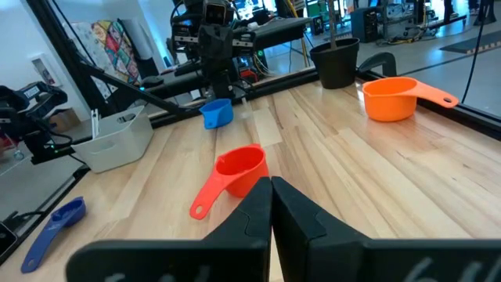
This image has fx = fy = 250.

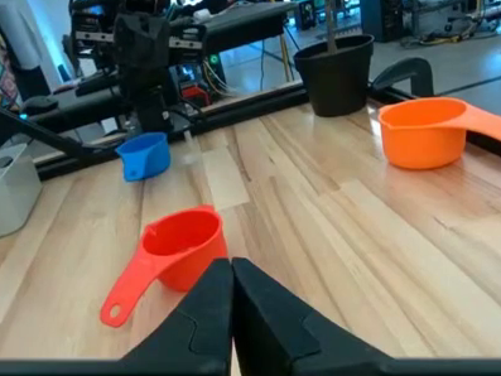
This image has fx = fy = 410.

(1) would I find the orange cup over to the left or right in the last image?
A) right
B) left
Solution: A
